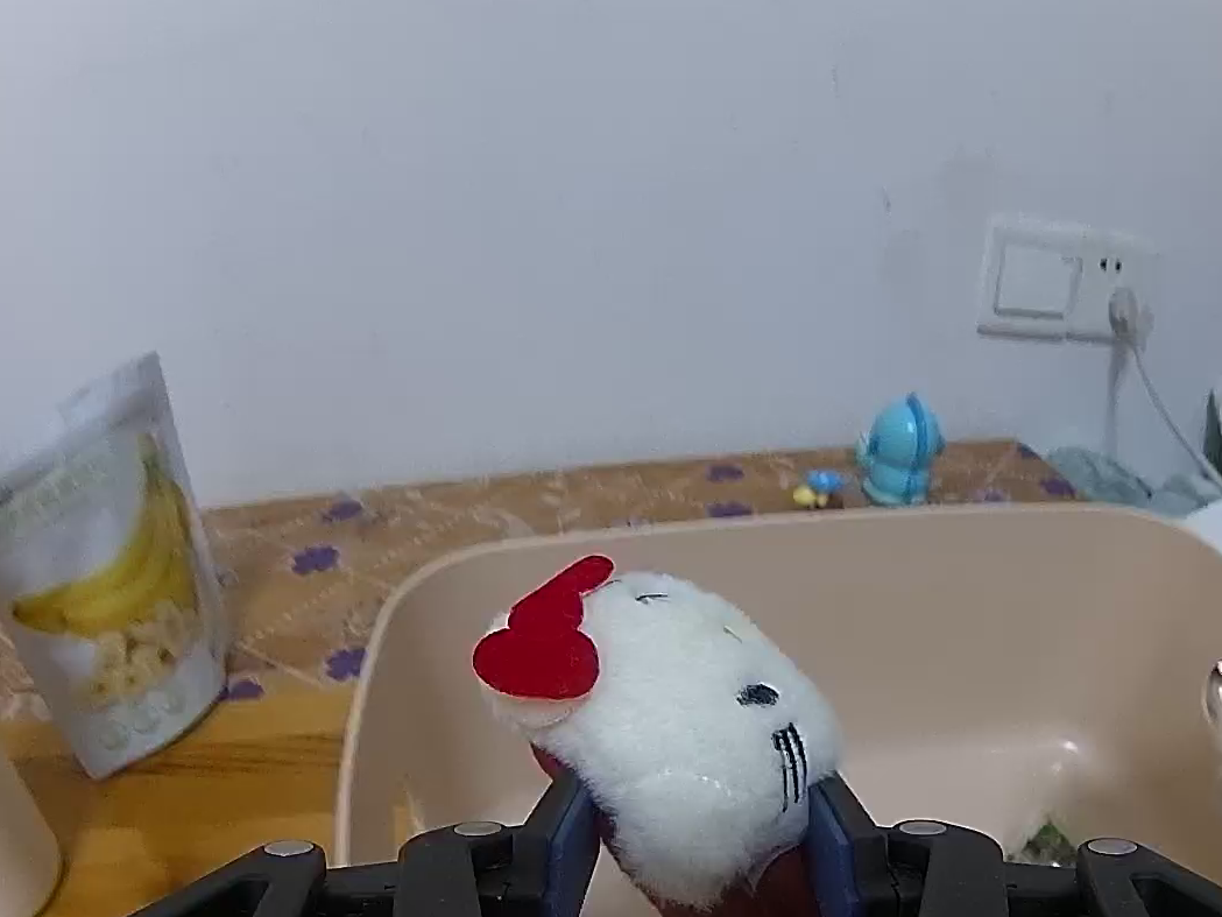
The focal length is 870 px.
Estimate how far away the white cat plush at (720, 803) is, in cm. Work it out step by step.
Actual span ≈ 4.6 cm
Edges: (628, 878), (834, 711)
Span in pixels = √((834 - 628)² + (878 - 711)²) = 265 px
Distance = focal length · actual span / span in pixels = 870 · 4.6 / 265 = 15.1 cm
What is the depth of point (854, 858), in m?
0.110
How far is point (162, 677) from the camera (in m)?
0.330
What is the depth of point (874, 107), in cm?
49.8
